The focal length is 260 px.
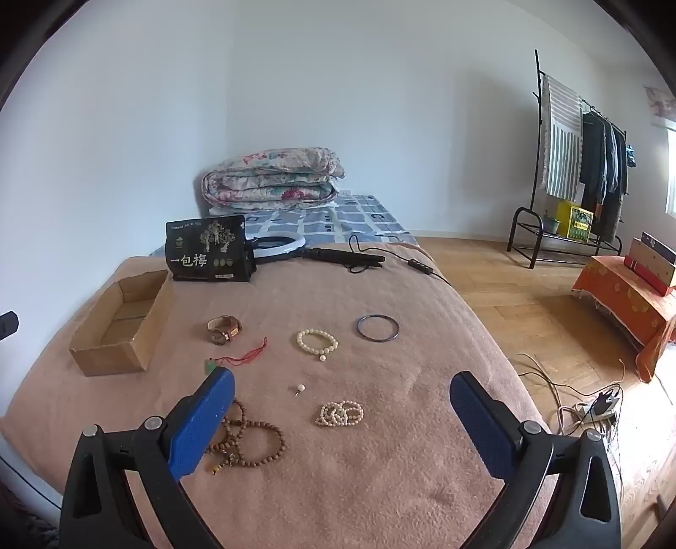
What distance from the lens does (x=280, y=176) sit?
1.188 meters

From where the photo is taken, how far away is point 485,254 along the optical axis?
163.6 centimetres

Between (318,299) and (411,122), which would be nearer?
(318,299)

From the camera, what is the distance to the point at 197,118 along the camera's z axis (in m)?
1.008

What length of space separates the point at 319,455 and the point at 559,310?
142.6cm

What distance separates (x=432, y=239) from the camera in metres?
1.845

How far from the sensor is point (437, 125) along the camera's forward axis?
1461 millimetres

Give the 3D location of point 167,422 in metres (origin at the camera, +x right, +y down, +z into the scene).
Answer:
(-0.057, 0.043, 0.064)

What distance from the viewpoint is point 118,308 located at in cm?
44.5

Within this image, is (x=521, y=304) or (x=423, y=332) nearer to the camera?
(x=423, y=332)

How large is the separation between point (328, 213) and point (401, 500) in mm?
1151

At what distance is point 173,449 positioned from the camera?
0.055m

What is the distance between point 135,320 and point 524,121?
8.535 feet

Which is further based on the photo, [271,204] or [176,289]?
[271,204]

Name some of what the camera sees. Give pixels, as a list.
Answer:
- power strip (595, 407)

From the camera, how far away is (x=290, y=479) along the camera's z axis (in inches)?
8.30

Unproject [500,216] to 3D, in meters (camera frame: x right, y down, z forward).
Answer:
(1.333, -0.641, 1.799)

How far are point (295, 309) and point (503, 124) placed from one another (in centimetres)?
213.5
